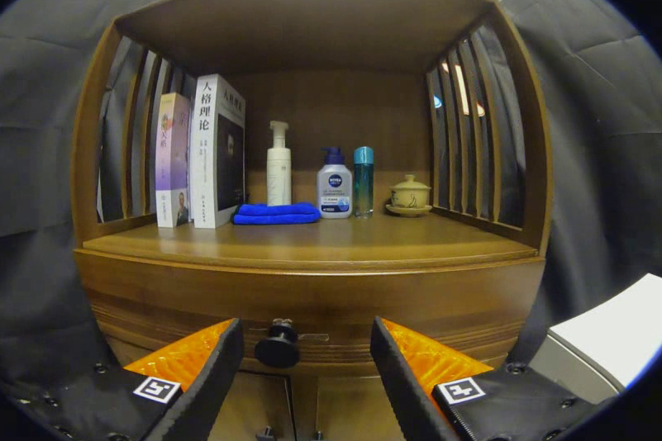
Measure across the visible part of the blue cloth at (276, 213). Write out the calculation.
Real span ≈ 13.1 cm
Opposite edges: (234, 215), (319, 212)
Span in the image = √((319 - 234)² + (215 - 212)²) = 85 px
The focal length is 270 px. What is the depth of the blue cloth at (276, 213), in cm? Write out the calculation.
Depth = focal length × real span / span in the image = 270 × 13.1 / 85 = 41.6 cm
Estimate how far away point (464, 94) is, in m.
0.37
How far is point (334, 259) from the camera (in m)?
0.24
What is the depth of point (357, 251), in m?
0.26
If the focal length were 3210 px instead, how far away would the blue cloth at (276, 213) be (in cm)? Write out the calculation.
Depth = focal length × real span / span in the image = 3210 × 13.1 / 85 = 494.7 cm
